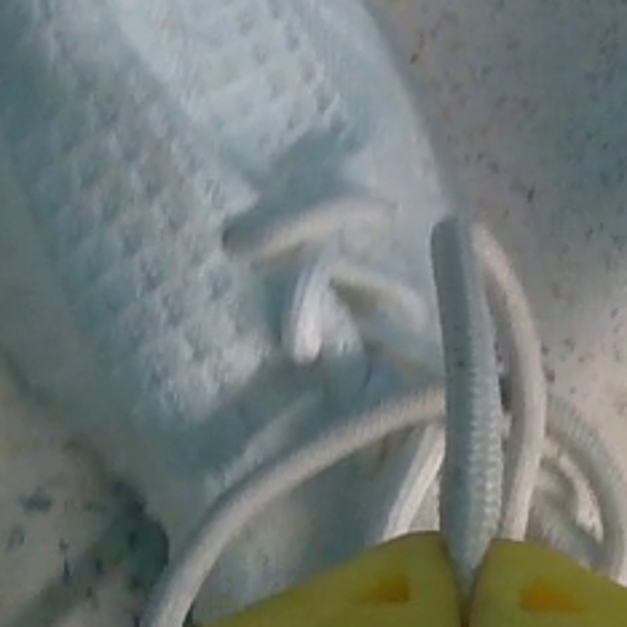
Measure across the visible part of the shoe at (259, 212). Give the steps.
Actual size ≈ 8.7 cm
Opposite edges: (3, 350), (425, 124)
Size in the image = √((425 - 3)² + (350 - 124)²) = 479 px
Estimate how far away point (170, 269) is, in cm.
15.1
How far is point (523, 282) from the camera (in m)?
0.241
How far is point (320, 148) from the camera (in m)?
0.182
